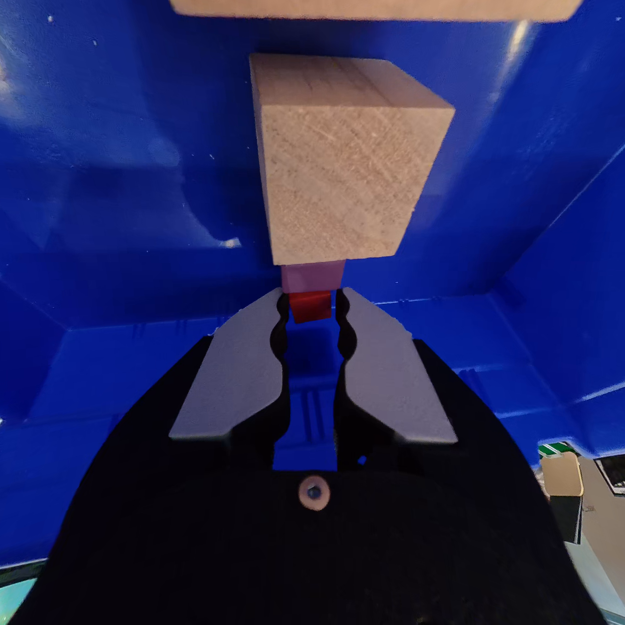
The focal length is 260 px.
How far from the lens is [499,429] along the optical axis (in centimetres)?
6.5

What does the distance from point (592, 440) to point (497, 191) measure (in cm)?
13.2

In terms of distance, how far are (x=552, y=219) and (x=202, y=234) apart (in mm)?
171

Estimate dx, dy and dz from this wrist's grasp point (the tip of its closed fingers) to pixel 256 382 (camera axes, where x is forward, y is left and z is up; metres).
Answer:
(-0.067, 0.017, -0.031)

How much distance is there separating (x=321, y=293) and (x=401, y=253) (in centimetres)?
5.0

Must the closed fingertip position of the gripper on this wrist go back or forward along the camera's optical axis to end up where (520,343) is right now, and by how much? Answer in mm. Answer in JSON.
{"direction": "forward", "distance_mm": 19}

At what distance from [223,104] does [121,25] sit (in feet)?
0.083

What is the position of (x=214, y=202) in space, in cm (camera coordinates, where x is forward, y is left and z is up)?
(10.1, 3.8, 4.2)

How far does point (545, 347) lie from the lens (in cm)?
14.9

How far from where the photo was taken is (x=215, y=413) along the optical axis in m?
0.067

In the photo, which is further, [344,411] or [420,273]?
[420,273]

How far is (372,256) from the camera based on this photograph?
8.2 centimetres

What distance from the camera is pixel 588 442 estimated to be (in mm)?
132

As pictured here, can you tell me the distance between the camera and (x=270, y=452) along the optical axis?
0.120 m

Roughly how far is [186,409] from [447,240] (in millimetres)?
137

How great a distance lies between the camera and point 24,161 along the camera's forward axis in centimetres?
8.1

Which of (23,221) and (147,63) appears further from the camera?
(23,221)

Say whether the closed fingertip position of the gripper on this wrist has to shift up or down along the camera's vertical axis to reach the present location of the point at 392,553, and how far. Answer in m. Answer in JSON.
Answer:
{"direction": "down", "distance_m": 0.049}

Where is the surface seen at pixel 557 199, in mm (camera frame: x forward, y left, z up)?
(123, -115, 53)

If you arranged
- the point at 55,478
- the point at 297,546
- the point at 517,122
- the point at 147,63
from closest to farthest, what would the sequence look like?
the point at 297,546, the point at 147,63, the point at 517,122, the point at 55,478

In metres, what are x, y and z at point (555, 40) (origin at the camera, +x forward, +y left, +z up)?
(0.076, -0.070, 0.079)

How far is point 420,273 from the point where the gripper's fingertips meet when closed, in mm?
65

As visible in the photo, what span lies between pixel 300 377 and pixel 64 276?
0.395 ft

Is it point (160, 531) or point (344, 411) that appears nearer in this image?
point (160, 531)

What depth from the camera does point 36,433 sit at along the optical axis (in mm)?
122

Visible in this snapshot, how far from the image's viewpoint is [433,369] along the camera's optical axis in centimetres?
8.1

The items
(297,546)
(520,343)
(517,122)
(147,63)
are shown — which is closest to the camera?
(297,546)
